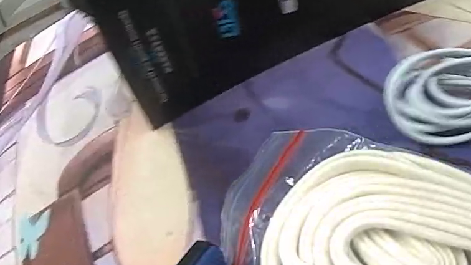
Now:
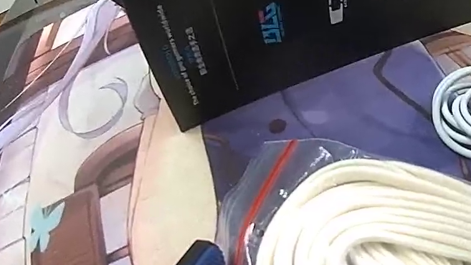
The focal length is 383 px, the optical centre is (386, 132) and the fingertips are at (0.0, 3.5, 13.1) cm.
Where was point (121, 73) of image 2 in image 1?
[93, 82]
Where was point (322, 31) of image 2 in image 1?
[276, 22]
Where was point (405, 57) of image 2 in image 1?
[360, 40]
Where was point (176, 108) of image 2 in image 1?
[146, 108]
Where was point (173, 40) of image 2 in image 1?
[138, 42]
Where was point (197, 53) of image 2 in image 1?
[161, 53]
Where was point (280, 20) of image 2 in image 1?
[236, 14]
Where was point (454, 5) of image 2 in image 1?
out of view
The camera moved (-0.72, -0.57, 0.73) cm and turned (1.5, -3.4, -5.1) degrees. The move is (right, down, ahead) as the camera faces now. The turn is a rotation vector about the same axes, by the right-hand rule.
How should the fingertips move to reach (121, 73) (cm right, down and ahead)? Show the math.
Match in image 1: (93, 82)
Lens distortion: too large to triangulate
Depth by eye ≈ 17.8 cm
Right of the camera ≈ -15.1 cm
Down from the camera ≈ -3.3 cm
Offset = (right, down, depth) − fingertips = (-15.1, -3.3, 17.8) − (0.0, 3.5, 13.1) = (-15.1, -6.8, 4.7) cm
Is that point where the fingertips would close? no
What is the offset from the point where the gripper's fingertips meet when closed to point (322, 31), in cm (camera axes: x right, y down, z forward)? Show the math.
Match in image 1: (276, 22)
Lens distortion: too large to triangulate
Depth by eye ≈ 15.9 cm
Right of the camera ≈ -2.8 cm
Down from the camera ≈ -4.3 cm
Offset = (right, down, depth) − fingertips = (-2.8, -4.3, 15.9) − (0.0, 3.5, 13.1) = (-2.8, -7.8, 2.8) cm
Is that point where the fingertips would close? no
